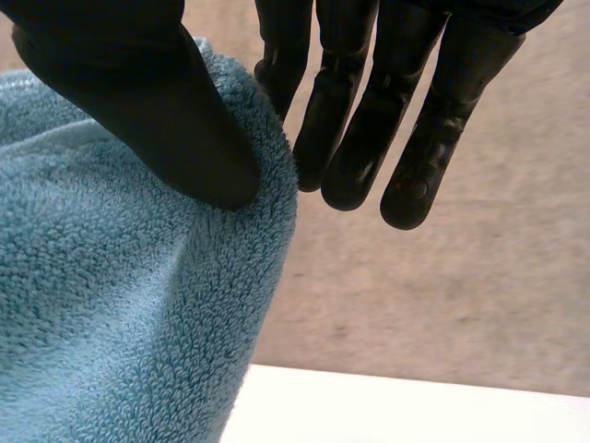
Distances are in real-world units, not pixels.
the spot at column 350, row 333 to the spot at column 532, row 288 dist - 29.8 centimetres
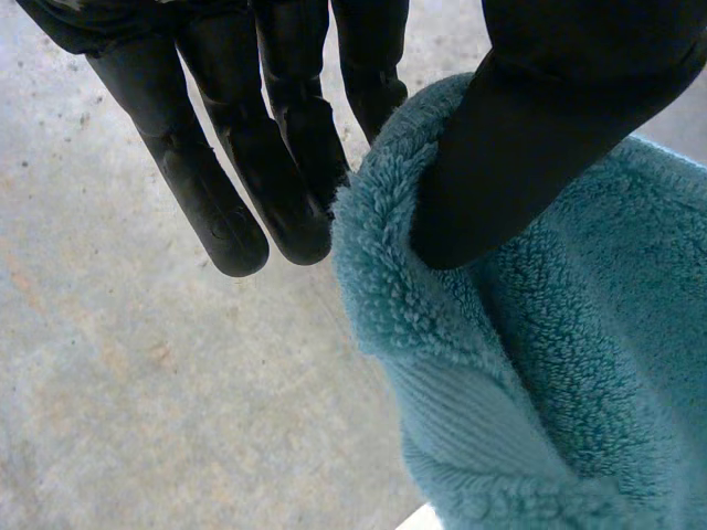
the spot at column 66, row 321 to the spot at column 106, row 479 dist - 21.9 centimetres
